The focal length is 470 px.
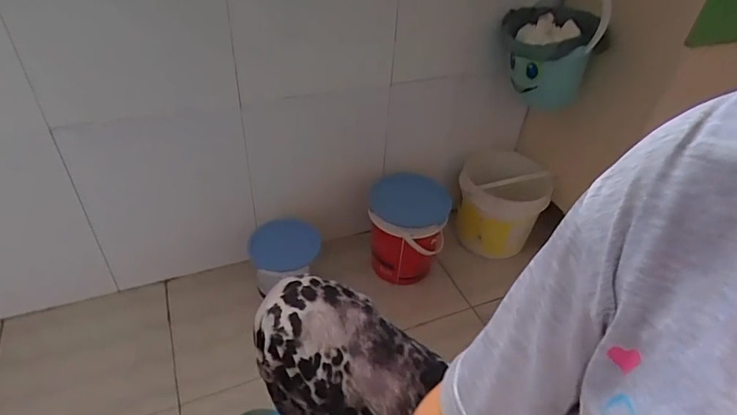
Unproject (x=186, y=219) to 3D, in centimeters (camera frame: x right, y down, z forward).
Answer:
(-43.5, 2.9, 111.3)

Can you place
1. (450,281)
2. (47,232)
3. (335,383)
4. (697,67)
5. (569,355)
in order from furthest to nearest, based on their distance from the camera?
1. (450,281)
2. (47,232)
3. (697,67)
4. (335,383)
5. (569,355)

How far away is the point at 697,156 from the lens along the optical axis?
0.195 meters

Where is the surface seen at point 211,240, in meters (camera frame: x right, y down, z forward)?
(-0.398, 0.084, 1.181)

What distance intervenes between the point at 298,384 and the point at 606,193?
1.065 ft

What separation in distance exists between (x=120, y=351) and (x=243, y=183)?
1.367 ft

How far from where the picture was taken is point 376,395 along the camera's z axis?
1.372ft

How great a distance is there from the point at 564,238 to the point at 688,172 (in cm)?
6.8

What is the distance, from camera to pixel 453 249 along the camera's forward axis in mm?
1057

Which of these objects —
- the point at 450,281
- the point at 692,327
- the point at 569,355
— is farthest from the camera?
the point at 450,281

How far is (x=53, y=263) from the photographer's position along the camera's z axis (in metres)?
0.913

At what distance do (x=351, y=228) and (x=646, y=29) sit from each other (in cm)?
78.6

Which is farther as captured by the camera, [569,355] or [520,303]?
[520,303]

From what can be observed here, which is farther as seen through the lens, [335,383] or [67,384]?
[67,384]

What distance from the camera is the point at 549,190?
1.015m

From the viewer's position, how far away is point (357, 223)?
4.130 feet

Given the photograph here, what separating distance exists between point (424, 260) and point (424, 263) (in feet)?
0.036

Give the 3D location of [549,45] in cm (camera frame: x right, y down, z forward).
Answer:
(32.5, -29.1, 83.5)

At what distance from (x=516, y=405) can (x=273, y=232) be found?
2.489 feet

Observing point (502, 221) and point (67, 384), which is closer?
point (67, 384)

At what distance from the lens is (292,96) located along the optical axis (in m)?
0.907

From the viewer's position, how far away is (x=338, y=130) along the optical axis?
1.020m

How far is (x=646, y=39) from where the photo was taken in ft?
2.694
